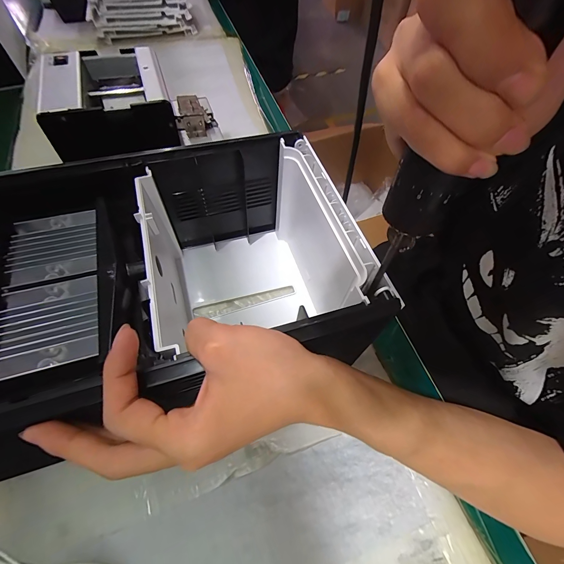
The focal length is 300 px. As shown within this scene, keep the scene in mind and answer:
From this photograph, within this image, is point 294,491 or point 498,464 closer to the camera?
point 498,464

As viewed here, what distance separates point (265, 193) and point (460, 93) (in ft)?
0.843

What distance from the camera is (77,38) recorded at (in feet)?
2.150

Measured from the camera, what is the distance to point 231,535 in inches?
9.38

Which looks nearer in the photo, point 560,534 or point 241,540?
point 560,534

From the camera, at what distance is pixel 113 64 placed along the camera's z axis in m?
0.362

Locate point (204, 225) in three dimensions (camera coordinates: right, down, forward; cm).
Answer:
(-9.6, -7.0, 37.2)

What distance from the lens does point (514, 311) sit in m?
0.244

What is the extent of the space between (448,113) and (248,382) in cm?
14.4

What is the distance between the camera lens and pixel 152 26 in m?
0.657

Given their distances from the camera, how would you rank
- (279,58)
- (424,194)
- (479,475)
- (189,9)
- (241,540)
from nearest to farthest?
(424,194) < (479,475) < (241,540) < (189,9) < (279,58)

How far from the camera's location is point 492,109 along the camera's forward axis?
0.346ft

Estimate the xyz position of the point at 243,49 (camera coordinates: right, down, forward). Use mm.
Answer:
(-86, -523, 677)

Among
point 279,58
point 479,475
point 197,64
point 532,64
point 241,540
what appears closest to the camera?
point 532,64

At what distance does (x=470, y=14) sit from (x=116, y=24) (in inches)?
32.57

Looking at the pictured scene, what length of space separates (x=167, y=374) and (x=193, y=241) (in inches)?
9.24

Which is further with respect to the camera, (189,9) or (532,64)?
(189,9)

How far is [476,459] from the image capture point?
183 mm

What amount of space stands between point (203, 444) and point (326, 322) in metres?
0.097

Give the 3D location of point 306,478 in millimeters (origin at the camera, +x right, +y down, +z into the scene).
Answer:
(21, 172, 263)

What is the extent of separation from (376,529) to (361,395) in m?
0.161

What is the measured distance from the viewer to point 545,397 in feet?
0.798

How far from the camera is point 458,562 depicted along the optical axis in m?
0.234
